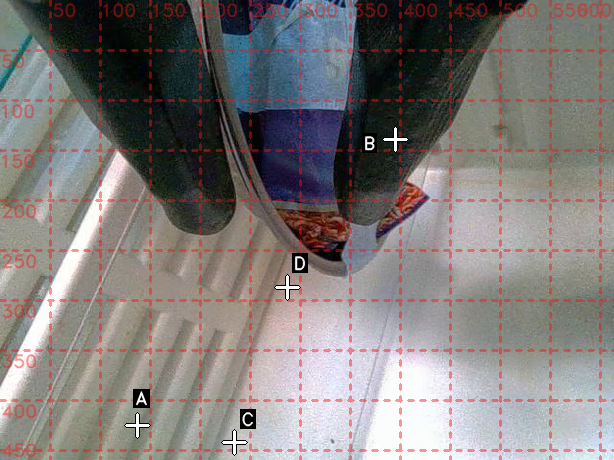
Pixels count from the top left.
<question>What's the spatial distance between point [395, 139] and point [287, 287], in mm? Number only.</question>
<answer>286</answer>
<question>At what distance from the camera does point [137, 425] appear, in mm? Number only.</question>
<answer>263</answer>
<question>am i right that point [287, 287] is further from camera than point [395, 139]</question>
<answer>Yes</answer>
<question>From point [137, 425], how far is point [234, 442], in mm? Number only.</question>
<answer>77</answer>
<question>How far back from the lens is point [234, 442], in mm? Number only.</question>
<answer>299</answer>
